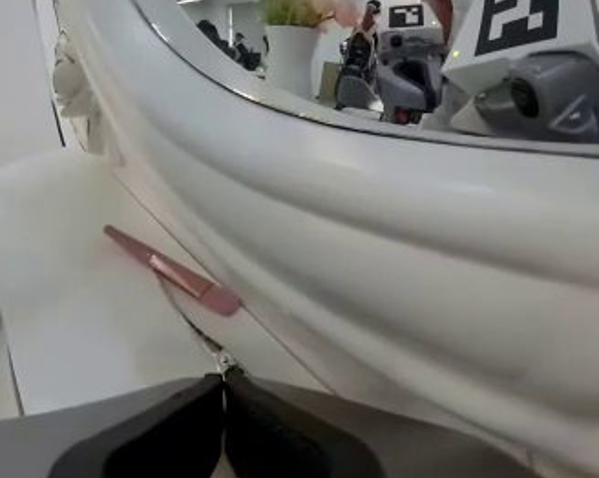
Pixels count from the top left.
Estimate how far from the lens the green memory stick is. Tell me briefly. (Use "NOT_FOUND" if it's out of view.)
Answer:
NOT_FOUND
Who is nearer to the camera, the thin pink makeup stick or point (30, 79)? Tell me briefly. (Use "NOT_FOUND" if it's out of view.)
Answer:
The thin pink makeup stick is closest.
